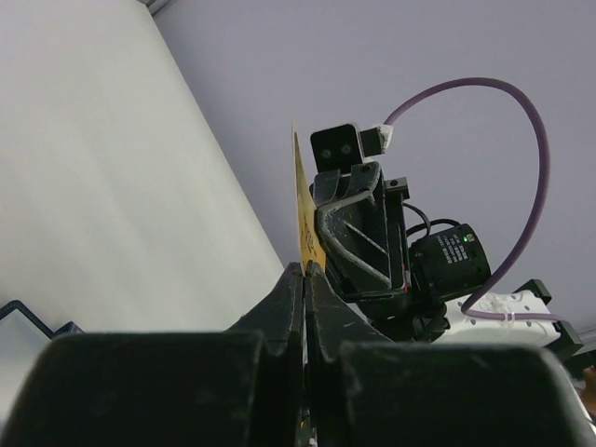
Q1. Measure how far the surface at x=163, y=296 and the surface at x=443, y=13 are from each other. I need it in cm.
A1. 66.4 cm

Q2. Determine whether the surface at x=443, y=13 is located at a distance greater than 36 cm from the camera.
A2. yes

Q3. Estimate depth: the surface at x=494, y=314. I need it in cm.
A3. 40.7 cm

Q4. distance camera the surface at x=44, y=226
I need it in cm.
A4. 34.9 cm

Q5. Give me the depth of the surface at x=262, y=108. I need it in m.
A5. 0.771 m

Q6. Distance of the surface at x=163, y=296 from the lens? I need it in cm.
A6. 44.2 cm

